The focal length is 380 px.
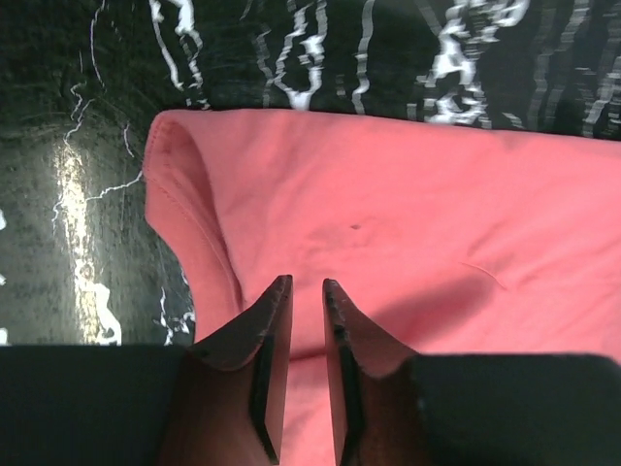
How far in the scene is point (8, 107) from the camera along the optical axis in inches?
6.44

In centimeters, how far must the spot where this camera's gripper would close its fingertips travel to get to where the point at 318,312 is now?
10.7

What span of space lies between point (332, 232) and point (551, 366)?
0.21 meters

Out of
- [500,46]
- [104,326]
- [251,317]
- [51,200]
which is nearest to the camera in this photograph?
[251,317]

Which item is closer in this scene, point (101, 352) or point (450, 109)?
point (101, 352)

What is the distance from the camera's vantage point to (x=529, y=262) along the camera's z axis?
31.6 cm

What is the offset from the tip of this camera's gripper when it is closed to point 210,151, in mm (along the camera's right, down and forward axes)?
(-51, -63, 47)

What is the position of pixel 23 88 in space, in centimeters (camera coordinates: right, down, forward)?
(-12.6, -6.4, 16.3)

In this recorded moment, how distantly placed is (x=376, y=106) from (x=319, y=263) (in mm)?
103

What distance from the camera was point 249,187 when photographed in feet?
0.70

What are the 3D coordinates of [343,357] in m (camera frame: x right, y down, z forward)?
(0.006, 0.024, 0.074)

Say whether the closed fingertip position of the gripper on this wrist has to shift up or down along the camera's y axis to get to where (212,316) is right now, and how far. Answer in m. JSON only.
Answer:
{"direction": "down", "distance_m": 0.030}

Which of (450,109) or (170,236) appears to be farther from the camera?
(450,109)

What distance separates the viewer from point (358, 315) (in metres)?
0.10

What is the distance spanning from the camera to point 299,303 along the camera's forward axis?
0.806 ft

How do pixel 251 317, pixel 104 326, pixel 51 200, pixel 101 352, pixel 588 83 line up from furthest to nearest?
pixel 588 83
pixel 104 326
pixel 51 200
pixel 251 317
pixel 101 352

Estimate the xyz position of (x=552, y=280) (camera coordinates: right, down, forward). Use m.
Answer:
(0.217, 0.039, 0.338)

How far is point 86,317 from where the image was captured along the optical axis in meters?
0.21

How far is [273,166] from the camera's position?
213mm

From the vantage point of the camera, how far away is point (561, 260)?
330 millimetres

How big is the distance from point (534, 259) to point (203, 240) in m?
0.27

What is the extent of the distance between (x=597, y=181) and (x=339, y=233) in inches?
9.21

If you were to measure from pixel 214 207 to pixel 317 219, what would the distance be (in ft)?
0.21

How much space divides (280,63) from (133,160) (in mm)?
90

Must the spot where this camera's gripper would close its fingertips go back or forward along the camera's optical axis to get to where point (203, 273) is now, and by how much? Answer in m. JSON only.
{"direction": "forward", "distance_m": 0.072}

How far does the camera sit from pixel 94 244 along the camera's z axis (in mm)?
195

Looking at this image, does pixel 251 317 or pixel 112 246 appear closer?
pixel 251 317
